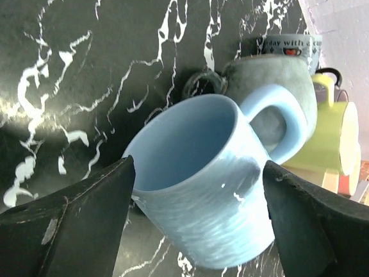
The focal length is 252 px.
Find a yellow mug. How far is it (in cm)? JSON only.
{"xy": [326, 138], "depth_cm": 25.5}
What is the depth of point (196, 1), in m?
0.23
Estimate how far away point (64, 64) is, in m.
0.15
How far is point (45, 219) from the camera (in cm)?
6.5
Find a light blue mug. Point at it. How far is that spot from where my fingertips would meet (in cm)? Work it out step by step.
Where the fingertips would meet: pixel (197, 164), depth ≈ 14.9 cm
Light blue mug: pixel (205, 195), depth ≈ 12.4 cm
Forward = object depth - fingertip depth = 12.4 - 14.9 = -2.5 cm
Right of the fingertips ≈ 0.4 cm
Down from the fingertips ≈ 1.2 cm
Total distance = √(forward² + right² + down²) = √((-2.5)² + 0.4² + 1.2²) = 2.8 cm
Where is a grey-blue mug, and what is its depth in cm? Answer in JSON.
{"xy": [268, 89], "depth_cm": 16.9}
